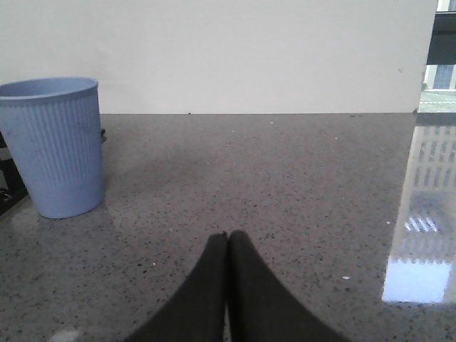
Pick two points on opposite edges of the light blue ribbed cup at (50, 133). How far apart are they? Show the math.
Physical span ≈ 12.3 cm
Edge pixels: (47, 78), (56, 217)
Apparent span = √((56 - 47)² + (217 - 78)²) = 139 px
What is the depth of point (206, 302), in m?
0.074
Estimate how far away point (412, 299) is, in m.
0.206
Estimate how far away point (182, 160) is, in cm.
40.8
